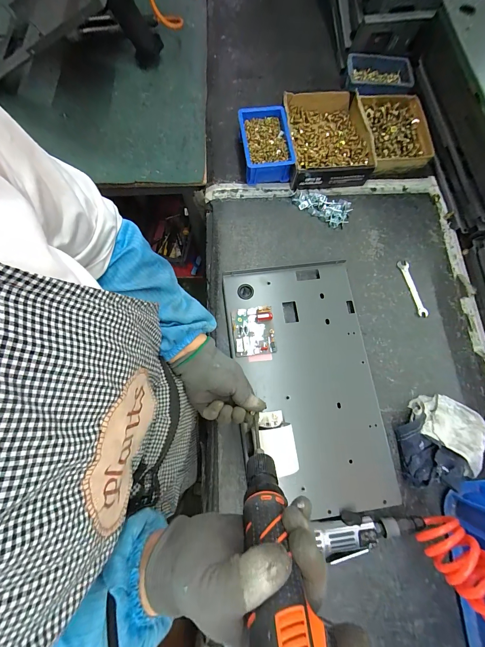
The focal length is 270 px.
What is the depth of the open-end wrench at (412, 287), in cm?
53.1
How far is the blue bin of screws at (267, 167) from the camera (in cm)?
56.3
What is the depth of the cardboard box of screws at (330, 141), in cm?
55.7
